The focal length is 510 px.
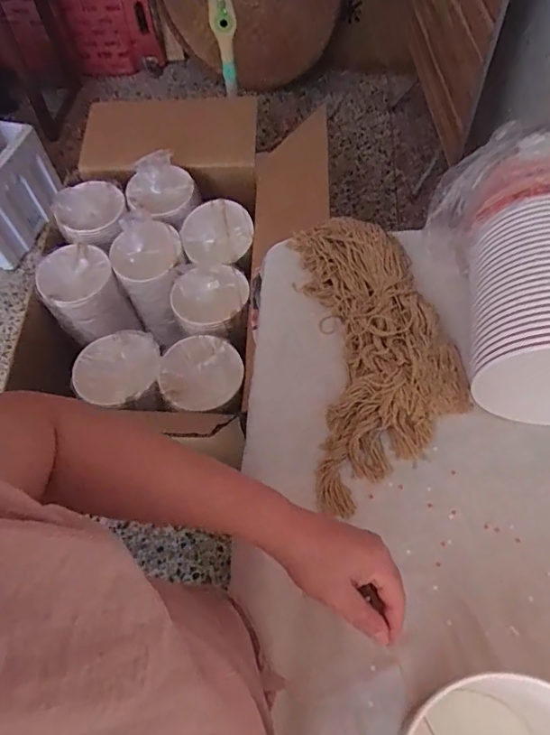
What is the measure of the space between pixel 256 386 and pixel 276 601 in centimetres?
25.1

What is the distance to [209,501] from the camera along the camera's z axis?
1.231 feet

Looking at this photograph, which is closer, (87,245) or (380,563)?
(380,563)

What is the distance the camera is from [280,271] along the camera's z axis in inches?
28.34

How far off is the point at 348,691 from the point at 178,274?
85.3 cm

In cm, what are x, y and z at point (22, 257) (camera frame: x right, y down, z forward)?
(-85.6, -37.2, 174.4)

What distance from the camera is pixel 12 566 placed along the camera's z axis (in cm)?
19.5

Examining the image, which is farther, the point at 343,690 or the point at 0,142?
the point at 0,142

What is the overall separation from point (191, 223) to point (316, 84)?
149.5 centimetres

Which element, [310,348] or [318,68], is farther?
[318,68]

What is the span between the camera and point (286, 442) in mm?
589

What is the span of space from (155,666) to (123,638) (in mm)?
21

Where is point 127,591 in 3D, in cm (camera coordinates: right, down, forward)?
(-6.9, 10.4, 23.9)

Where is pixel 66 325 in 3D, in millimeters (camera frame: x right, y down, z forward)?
(-471, -95, 1159)

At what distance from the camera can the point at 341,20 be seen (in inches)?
85.31

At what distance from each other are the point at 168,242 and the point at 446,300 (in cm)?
74.1

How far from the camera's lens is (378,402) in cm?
57.2

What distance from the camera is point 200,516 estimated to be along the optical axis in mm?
371

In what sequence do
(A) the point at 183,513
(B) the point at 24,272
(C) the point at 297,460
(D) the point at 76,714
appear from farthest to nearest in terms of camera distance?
1. (B) the point at 24,272
2. (C) the point at 297,460
3. (A) the point at 183,513
4. (D) the point at 76,714

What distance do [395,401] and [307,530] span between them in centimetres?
22.9

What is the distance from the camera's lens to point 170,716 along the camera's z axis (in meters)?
0.223

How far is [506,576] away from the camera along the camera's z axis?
51.0 cm

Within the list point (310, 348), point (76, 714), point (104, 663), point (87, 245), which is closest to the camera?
point (76, 714)
